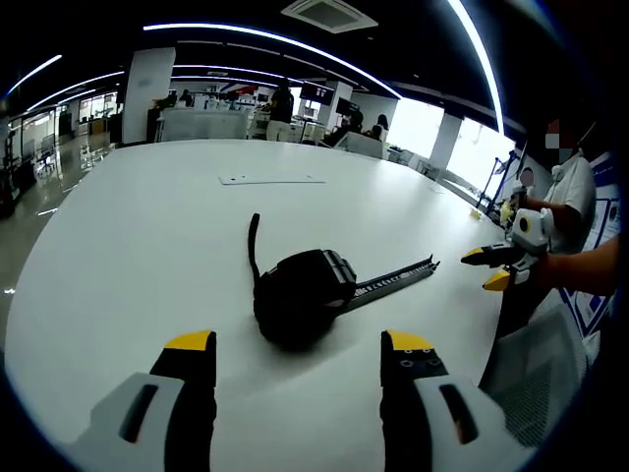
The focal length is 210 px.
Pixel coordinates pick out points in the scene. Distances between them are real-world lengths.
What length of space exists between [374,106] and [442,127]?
2.43 meters

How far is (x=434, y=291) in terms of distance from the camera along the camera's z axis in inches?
11.40

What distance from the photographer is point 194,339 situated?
0.09 meters

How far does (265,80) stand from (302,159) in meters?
6.95

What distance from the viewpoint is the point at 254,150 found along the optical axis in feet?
2.49

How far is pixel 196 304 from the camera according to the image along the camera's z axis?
185 mm

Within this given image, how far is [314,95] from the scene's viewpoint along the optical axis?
3.01 m

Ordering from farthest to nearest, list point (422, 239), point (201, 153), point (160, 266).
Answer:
1. point (201, 153)
2. point (422, 239)
3. point (160, 266)

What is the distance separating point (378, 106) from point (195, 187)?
7171mm

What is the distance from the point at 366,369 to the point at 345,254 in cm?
18.5

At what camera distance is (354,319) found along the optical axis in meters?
0.22

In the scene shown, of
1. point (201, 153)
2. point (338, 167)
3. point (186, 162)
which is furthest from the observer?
point (338, 167)

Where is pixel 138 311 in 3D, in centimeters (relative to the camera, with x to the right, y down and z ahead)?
(-17.3, 7.2, 15.0)

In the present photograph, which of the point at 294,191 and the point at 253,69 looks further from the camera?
the point at 253,69

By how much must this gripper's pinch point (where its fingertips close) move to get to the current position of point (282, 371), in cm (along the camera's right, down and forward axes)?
(-2.5, 5.5, 3.8)

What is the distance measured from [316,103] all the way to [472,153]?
409.5 centimetres

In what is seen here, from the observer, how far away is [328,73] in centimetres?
497.1

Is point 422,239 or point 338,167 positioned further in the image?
point 338,167

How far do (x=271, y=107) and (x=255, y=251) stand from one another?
3.00m

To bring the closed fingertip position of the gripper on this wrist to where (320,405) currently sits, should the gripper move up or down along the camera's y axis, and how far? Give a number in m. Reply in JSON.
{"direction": "down", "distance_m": 0.079}

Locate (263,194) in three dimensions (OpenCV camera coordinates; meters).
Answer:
(-0.093, -0.102, 0.434)

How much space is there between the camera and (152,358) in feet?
0.40

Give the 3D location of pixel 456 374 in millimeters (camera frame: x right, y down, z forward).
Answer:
(184, 164, 164)

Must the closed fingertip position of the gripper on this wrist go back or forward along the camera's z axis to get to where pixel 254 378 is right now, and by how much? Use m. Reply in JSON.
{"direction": "forward", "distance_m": 0.026}

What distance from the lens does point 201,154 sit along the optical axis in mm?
603

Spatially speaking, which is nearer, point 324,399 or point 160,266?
point 324,399

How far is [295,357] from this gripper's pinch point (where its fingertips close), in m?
0.07
